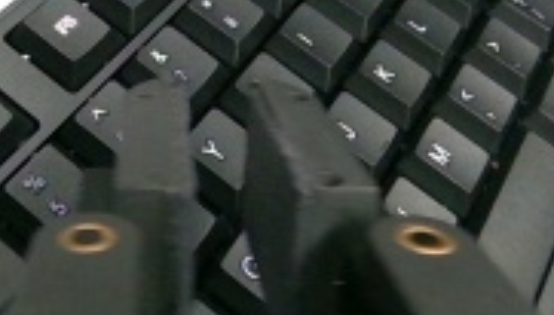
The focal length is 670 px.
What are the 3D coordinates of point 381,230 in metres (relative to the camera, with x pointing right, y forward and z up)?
(0.011, 0.076, -0.008)

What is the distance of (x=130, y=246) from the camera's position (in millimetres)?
68

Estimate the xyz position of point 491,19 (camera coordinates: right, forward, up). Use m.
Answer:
(0.052, 0.175, 0.035)

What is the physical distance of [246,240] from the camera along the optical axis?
10.7 cm

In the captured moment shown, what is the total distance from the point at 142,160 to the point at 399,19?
100 millimetres

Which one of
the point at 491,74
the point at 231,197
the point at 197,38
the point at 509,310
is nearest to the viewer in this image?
the point at 509,310

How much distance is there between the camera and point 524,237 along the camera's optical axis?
0.493ft

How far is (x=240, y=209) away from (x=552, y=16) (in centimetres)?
11.5

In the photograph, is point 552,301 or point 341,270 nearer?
point 341,270

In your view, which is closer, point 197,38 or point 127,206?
point 127,206

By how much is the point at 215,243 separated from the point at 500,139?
0.261 feet

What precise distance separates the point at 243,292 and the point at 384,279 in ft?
0.162

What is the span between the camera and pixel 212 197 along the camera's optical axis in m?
0.121

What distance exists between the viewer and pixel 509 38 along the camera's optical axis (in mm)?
174

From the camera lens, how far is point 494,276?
0.231ft

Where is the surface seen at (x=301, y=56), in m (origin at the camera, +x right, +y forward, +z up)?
(0.005, 0.150, 0.023)

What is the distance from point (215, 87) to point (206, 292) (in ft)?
0.149

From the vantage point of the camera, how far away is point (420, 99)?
157 mm

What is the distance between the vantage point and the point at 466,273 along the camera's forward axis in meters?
0.070

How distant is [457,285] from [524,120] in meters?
0.108

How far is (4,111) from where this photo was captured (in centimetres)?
11.8

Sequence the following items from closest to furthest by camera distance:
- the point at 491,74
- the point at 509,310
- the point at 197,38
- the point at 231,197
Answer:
the point at 509,310 < the point at 231,197 < the point at 197,38 < the point at 491,74

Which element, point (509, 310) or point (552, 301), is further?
point (552, 301)
